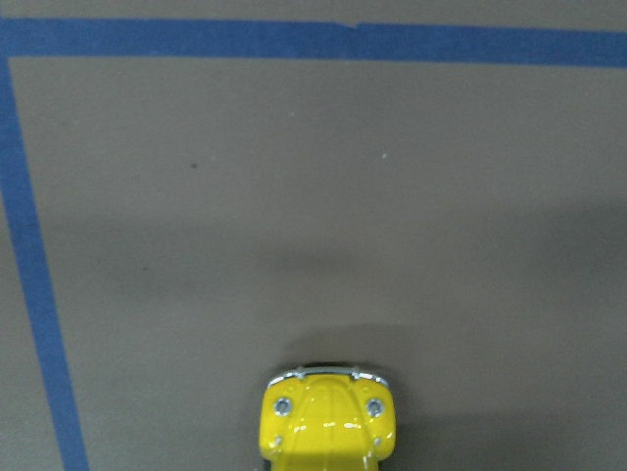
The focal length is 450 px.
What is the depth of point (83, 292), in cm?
16.4
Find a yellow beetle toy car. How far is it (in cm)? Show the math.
Pixel: (327, 416)
Endpoints: (261, 418), (394, 418)
Span in pixels = 394 - 261 = 133 px
True span ≈ 4.5 cm
Depth = focal length · true span / span in pixels = 450 · 4.5 / 133 = 15.2 cm
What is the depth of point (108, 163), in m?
0.147
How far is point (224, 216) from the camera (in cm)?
15.5
